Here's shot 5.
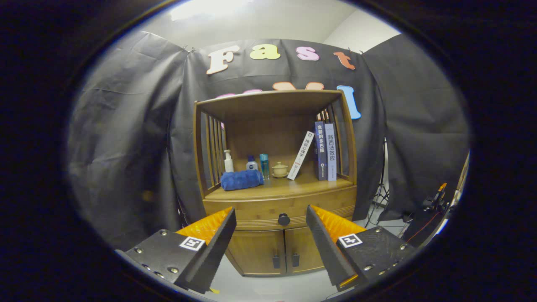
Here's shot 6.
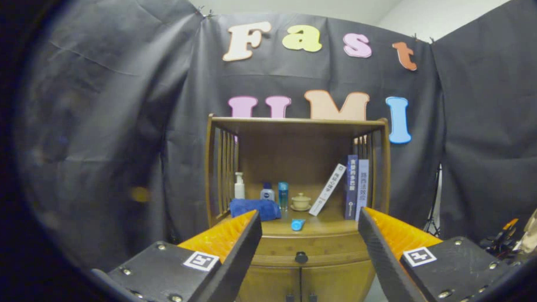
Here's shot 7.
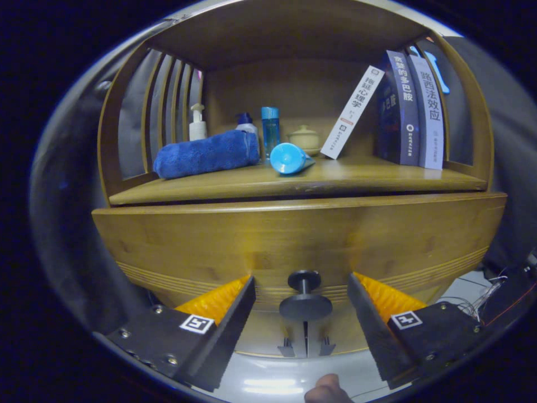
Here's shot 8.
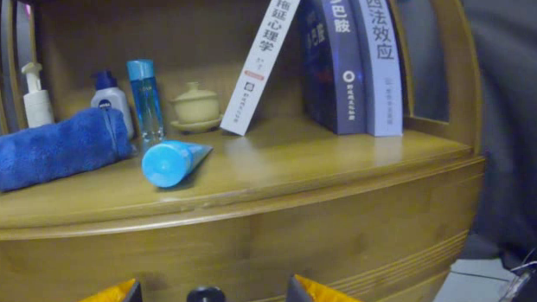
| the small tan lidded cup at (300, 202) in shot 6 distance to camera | 751 millimetres. |
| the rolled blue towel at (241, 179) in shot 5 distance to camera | 518 millimetres. |
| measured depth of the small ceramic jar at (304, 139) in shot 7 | 359 millimetres. |
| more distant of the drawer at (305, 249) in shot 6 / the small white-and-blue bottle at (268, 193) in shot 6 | The small white-and-blue bottle. |
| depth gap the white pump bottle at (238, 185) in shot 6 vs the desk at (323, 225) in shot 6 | 219 millimetres. |
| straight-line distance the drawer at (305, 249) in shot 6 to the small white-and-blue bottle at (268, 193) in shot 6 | 364 millimetres. |
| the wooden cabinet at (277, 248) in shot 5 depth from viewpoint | 414 millimetres. |
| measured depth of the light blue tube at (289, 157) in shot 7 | 162 millimetres. |
